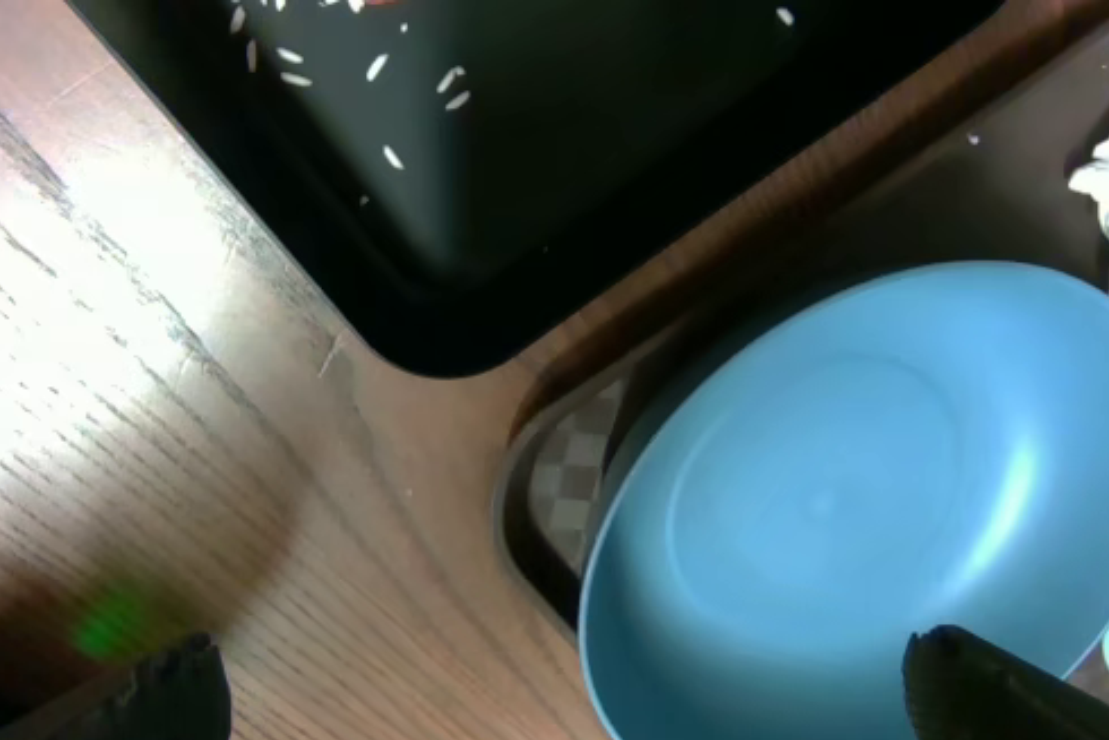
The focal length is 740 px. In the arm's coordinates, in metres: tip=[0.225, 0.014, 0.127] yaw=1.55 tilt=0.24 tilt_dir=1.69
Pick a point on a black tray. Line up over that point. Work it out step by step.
Black tray: pixel (458, 259)
Spot straight below the gripper: (467, 385)
Error right in the image ≈ 0.003 m
Error up in the image ≈ 0.023 m
Image right, in the arm's axes = (cos(yaw), sin(yaw)) = (cos(1.55), sin(1.55)) = (0.021, 1.000)
Image up, in the arm's axes = (-sin(yaw), cos(yaw)) = (-1.000, 0.021)
Move = error right × image right + error up × image up = 0.003 × (0.021, 1.000) + 0.023 × (-1.000, 0.021) = (-0.023, 0.003) m
Target = tip + move = (0.225, 0.014) + (-0.023, 0.003) = (0.202, 0.017) m
Length of the move = √((-0.023)² + 0.003²) = 0.023 m
Lined up before moving (within 0.02 m)? 0.023 ≥ 0.02, so no
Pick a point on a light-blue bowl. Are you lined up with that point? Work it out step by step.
Light-blue bowl: pixel (901, 478)
Spot straight below the gripper: (467, 385)
Error right in the image ≈ 0.161 m
Error up in the image ≈ -0.063 m
Image right, in the arm's axes = (cos(yaw), sin(yaw)) = (cos(1.55), sin(1.55)) = (0.021, 1.000)
Image up, in the arm's axes = (-sin(yaw), cos(yaw)) = (-1.000, 0.021)
Move = error right × image right + error up × image up = 0.161 × (0.021, 1.000) + (-0.063) × (-1.000, 0.021) = (0.066, 0.160) m
Target = tip + move = (0.225, 0.014) + (0.066, 0.160) = (0.291, 0.174) m
Length of the move = √(0.066² + 0.160²) = 0.173 m
Lined up (within 0.02 m)? 0.173 ≥ 0.02, so no
